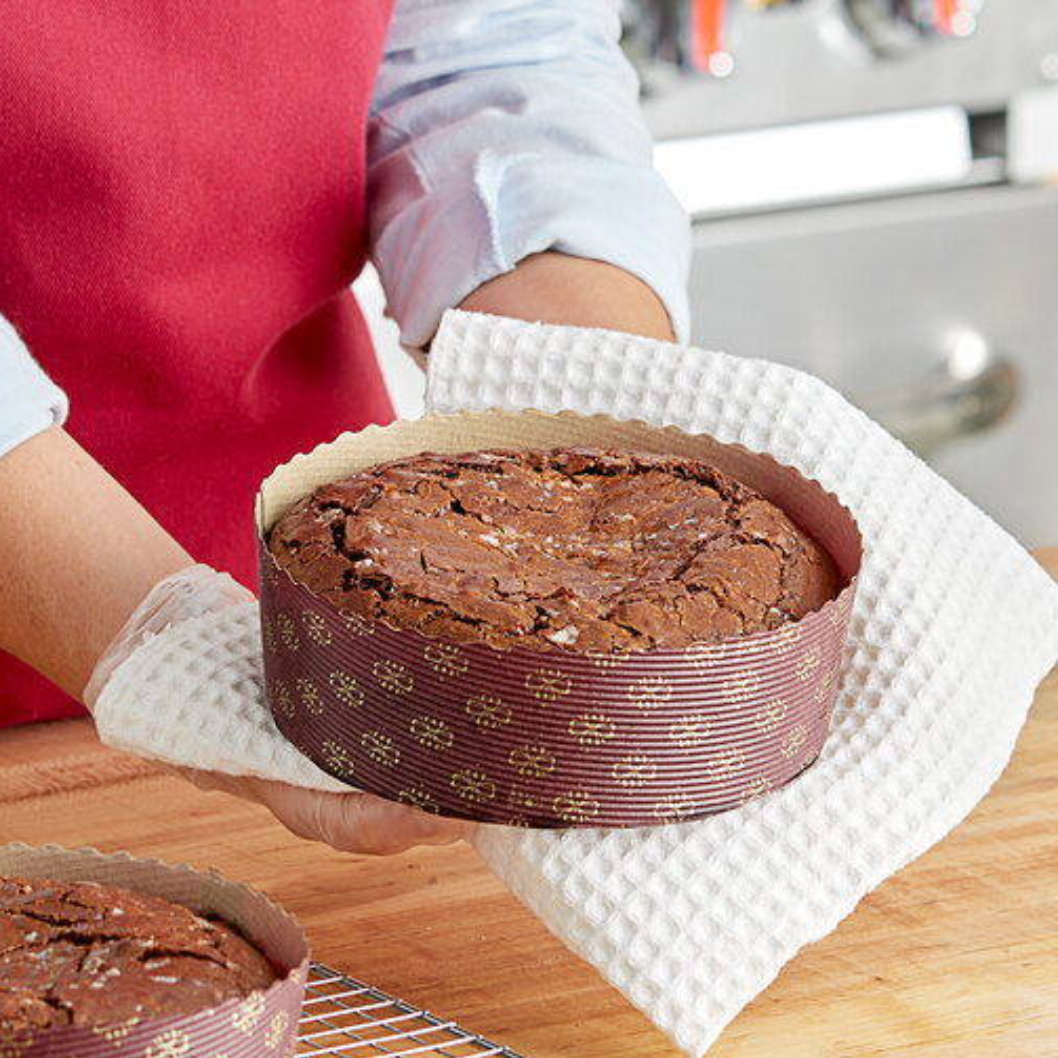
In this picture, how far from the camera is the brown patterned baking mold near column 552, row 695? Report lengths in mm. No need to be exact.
840
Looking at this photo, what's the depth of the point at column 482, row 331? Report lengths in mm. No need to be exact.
1045
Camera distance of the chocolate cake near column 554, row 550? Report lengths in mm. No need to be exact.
920
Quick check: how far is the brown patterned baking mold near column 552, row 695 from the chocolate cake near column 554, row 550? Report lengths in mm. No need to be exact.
91
